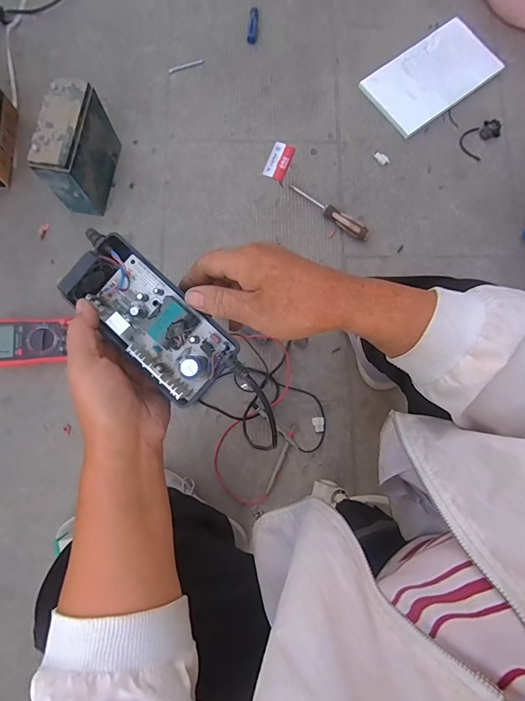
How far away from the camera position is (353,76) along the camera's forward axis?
929 millimetres

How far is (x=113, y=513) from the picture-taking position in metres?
0.260

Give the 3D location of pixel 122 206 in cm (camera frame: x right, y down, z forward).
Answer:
(-31.1, -31.9, 85.4)

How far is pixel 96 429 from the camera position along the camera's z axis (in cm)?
27.0

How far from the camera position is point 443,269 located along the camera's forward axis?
2.808 ft

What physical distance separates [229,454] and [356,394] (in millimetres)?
285

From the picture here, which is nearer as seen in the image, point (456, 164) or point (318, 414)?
point (318, 414)

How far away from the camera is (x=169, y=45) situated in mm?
933

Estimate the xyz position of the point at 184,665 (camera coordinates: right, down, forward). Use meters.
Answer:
(-0.052, 0.209, 0.257)

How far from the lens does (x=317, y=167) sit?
886mm

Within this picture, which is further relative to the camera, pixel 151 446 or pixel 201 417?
pixel 201 417

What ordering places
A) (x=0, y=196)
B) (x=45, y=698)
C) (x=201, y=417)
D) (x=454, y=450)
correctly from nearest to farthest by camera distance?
(x=45, y=698) → (x=454, y=450) → (x=201, y=417) → (x=0, y=196)

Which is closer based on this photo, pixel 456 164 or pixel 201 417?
pixel 201 417

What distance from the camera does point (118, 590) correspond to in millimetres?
248

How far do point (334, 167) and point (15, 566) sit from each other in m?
1.054

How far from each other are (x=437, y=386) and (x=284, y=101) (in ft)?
2.894

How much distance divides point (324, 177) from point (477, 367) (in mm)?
741

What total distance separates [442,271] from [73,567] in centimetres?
85.4

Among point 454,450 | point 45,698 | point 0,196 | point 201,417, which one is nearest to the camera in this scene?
point 45,698

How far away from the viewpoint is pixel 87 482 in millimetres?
265

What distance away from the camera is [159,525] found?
0.281 m

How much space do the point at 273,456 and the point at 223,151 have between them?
2.255ft

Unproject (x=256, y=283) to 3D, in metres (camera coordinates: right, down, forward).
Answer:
(-0.004, -0.048, 0.276)
